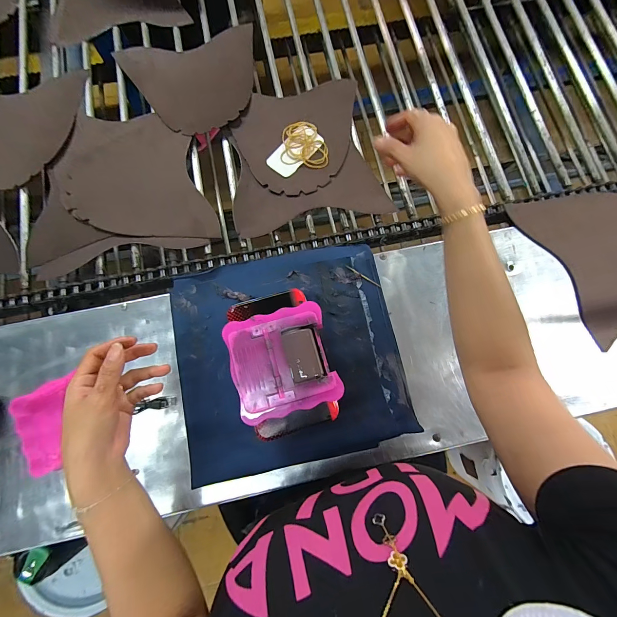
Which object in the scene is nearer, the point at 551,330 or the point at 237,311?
the point at 237,311

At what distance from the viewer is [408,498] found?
0.25m

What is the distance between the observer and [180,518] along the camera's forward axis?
3.465 ft

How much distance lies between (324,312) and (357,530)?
278 millimetres

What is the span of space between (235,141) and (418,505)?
0.58 meters

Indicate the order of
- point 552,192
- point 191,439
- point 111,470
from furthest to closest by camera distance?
1. point 552,192
2. point 191,439
3. point 111,470

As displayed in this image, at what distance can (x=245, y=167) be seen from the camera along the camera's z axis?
0.54 meters

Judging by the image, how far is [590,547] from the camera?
17.8 centimetres

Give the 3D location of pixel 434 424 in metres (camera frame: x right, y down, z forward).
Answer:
(0.176, 0.162, 0.439)

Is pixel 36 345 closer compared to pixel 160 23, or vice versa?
pixel 36 345

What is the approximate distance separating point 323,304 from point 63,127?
1.972 ft

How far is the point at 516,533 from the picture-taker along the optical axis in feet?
0.67

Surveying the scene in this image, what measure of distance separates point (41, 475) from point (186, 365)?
0.22 m

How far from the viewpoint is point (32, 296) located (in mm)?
490

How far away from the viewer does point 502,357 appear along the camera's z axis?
0.32 metres

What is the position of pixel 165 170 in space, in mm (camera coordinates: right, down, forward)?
(-238, -230, 525)

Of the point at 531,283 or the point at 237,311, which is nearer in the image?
the point at 237,311

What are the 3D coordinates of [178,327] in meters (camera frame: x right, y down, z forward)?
(-0.188, 0.027, 0.455)

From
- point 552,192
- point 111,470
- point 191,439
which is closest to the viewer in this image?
point 111,470

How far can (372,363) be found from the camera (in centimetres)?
45.2

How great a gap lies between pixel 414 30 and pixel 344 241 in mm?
464

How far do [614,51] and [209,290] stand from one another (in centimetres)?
88.3

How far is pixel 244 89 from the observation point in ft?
1.88
